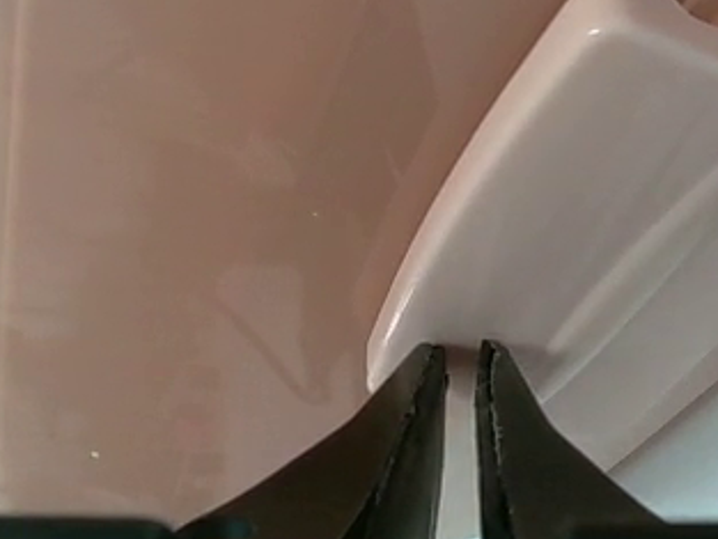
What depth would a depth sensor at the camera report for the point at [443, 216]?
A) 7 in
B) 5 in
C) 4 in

B) 5 in

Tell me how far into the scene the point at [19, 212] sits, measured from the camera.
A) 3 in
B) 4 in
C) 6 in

C) 6 in

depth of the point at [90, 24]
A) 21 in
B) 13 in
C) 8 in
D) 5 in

D) 5 in

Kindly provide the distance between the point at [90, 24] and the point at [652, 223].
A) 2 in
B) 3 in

B) 3 in

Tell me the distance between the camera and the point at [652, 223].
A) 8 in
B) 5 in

B) 5 in

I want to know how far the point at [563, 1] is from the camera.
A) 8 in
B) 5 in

B) 5 in

